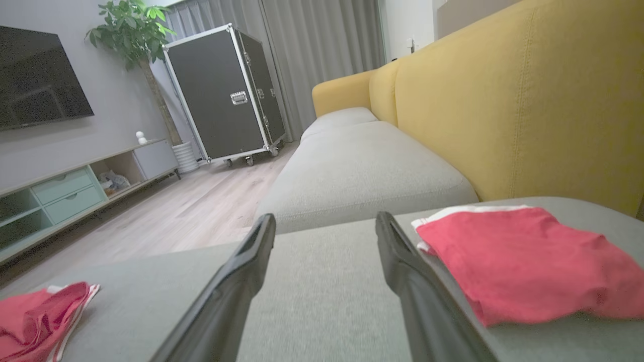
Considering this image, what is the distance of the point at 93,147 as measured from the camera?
2247 millimetres

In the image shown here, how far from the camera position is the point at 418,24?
5.685 ft

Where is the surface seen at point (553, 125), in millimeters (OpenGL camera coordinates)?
(416, 137, -430)

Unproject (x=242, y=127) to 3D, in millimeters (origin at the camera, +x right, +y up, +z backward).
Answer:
(-817, 765, -2553)

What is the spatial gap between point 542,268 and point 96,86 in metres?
3.440

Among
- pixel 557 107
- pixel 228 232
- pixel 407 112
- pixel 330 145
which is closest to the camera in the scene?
pixel 557 107

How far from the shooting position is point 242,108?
2.475 m

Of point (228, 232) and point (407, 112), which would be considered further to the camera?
point (228, 232)

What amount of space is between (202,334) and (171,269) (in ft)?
1.355

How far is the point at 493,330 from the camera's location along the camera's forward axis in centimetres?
19.9

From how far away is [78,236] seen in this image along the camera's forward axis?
1.872 m

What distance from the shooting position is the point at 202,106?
2494 millimetres

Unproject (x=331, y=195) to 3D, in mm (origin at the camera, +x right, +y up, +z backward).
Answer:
(24, 14, -611)

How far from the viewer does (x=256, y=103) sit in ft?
8.180

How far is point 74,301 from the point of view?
0.321 metres

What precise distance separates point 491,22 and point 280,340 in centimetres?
70.2

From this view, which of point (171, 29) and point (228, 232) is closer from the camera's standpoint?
point (228, 232)

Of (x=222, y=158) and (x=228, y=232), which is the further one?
(x=222, y=158)

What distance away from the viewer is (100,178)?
218.2 centimetres

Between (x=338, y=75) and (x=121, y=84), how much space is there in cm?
253.7

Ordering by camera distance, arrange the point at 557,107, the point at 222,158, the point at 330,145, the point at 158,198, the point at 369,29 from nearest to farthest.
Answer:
the point at 557,107
the point at 330,145
the point at 158,198
the point at 222,158
the point at 369,29

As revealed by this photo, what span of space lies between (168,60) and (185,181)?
1202mm

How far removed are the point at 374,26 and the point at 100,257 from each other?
3595mm
